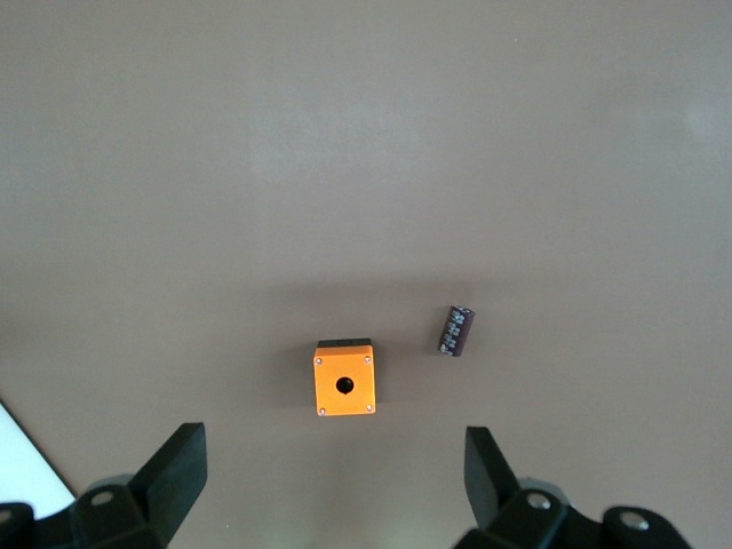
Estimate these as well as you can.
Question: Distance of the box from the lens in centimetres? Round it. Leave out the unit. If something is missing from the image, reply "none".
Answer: 55

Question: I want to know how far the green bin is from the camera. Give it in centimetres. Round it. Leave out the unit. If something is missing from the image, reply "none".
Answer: none

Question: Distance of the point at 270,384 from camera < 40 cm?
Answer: no

